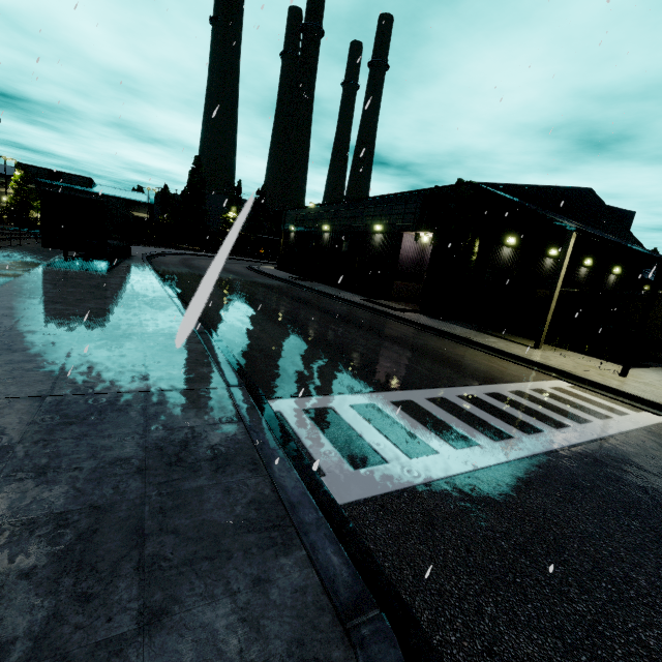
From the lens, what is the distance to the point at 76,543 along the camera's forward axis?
2.68 meters

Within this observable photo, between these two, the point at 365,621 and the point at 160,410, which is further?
the point at 160,410

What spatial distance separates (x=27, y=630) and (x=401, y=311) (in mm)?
20280

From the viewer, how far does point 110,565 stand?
2.55 metres

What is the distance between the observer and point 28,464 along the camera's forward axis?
11.2 feet

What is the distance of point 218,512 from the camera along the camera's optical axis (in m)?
3.21

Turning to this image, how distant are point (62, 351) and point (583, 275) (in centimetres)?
3283

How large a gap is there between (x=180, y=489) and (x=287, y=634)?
175cm

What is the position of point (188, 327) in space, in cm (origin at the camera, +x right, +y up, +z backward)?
(-21, 1, -50)

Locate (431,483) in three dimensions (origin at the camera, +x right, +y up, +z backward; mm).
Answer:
(1410, -2134, -4629)

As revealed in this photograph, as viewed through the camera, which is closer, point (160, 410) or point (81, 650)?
point (81, 650)

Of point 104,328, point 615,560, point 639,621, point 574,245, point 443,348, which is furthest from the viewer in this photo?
point 574,245

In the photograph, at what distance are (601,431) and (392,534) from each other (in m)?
6.66

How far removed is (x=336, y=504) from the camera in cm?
384

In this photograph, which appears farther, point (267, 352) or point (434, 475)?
point (267, 352)

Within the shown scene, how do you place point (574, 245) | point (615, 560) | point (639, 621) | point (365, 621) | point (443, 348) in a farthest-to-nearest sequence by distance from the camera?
point (574, 245)
point (443, 348)
point (615, 560)
point (639, 621)
point (365, 621)

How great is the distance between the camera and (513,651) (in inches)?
105

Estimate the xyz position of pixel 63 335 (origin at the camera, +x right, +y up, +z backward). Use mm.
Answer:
(-5853, -102, -7246)

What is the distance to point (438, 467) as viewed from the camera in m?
5.05

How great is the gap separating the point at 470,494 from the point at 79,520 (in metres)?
4.44

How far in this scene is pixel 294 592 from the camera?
8.44 ft

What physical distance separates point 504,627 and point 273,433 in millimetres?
3411

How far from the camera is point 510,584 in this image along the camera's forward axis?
3246 millimetres
